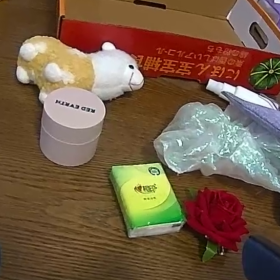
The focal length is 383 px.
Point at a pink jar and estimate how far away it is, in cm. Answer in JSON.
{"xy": [70, 127], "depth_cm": 31.6}
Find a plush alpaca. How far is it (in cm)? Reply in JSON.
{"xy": [82, 67], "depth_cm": 37.1}
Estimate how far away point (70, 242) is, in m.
0.30
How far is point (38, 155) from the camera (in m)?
0.35
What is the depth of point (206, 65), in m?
0.48
